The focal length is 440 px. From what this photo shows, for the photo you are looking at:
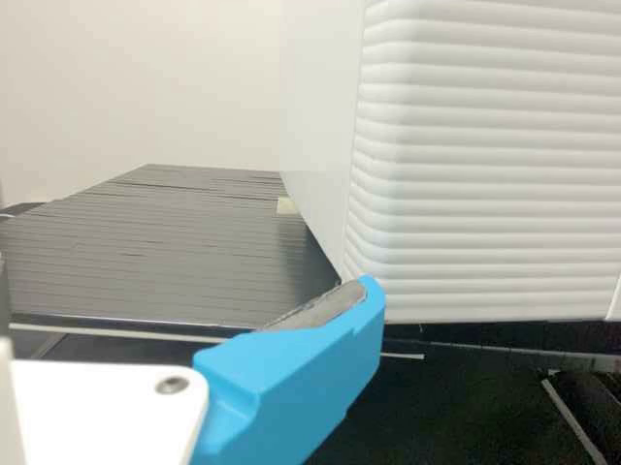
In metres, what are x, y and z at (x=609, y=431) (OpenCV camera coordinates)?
(0.270, 0.180, 0.392)

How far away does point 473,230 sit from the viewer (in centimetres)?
19.9

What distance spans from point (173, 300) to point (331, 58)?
0.203 metres

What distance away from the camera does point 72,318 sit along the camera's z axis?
297 millimetres

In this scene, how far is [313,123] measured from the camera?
34.2 centimetres

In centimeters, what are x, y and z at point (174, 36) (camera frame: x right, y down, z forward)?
(-30.9, -44.7, 100.3)

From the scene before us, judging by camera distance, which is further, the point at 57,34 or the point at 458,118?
the point at 57,34

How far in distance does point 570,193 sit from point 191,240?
368 mm

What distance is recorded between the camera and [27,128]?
3.553ft

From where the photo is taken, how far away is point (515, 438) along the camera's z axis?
1.365 feet

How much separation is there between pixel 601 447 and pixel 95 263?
19.14 inches

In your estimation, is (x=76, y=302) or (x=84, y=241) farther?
(x=84, y=241)

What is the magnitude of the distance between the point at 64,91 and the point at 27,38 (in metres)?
0.142

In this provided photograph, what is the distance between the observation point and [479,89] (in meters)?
0.179

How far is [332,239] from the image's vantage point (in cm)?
27.9

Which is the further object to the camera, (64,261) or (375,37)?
(64,261)

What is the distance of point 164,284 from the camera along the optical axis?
35.5 cm
